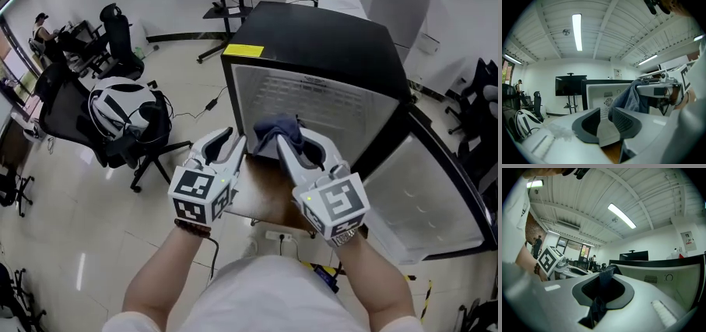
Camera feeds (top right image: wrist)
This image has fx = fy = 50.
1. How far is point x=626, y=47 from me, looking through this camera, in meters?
1.782 m
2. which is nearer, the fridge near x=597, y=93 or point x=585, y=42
The fridge near x=597, y=93
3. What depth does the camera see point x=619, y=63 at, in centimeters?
264.4 cm
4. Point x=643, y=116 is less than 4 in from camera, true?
Yes
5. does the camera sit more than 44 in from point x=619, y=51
Yes
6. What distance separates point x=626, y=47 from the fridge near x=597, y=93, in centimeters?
240.2 cm
